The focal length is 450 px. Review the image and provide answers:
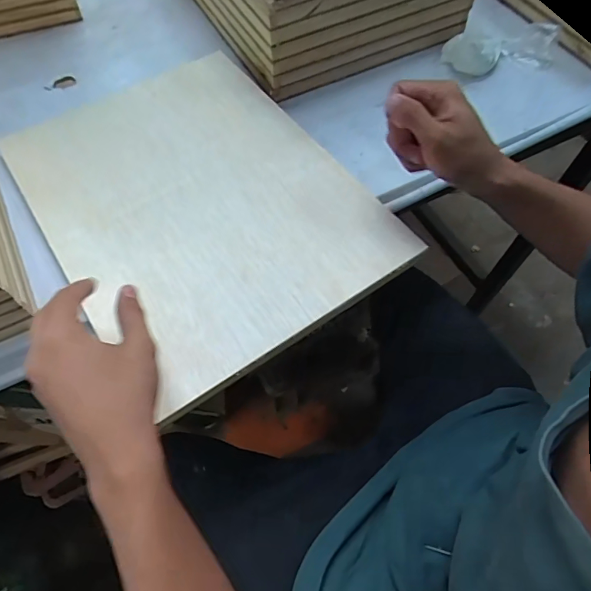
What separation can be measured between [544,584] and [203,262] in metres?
0.343

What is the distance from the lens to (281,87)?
0.571 metres

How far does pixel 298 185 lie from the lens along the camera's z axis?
48.3cm

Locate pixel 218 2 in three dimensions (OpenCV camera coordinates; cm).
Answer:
(-10.2, -39.0, 60.3)

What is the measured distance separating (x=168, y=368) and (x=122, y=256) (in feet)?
0.437

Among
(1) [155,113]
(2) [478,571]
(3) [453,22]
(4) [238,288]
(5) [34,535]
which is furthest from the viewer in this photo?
(5) [34,535]

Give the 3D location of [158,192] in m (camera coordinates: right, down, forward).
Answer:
(-0.145, -0.108, 0.477)

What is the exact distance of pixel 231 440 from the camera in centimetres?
106.9

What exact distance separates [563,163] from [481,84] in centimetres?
34.5

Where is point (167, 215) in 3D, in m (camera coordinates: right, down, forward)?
(-0.131, -0.082, 0.463)

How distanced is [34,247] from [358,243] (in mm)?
322

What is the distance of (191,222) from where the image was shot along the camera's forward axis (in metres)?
0.456

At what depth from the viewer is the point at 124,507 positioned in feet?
0.848

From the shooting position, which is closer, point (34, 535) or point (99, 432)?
point (99, 432)

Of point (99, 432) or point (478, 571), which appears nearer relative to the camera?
point (99, 432)

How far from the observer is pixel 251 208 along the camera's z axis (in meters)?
0.468

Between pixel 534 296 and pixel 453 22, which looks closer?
pixel 453 22

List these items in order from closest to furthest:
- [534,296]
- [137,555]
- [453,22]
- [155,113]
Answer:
[137,555], [155,113], [453,22], [534,296]

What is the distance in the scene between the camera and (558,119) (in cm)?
56.0

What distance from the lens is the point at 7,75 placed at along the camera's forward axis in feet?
1.934

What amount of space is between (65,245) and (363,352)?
78.0 centimetres

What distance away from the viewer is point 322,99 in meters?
0.584

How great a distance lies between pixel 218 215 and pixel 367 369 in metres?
0.798
